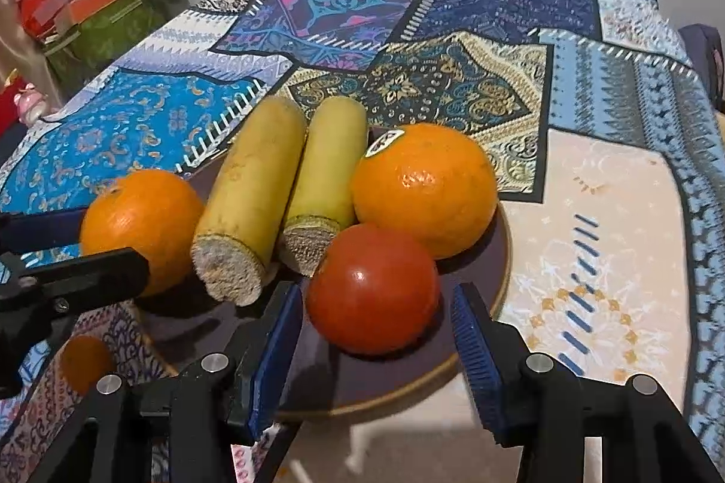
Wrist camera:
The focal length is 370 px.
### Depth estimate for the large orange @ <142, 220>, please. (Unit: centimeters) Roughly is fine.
13 cm.

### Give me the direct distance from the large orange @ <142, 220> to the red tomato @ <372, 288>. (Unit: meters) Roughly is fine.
0.09 m.

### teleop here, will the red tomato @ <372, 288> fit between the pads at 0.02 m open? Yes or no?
No.

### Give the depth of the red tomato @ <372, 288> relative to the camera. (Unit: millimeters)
117 mm.

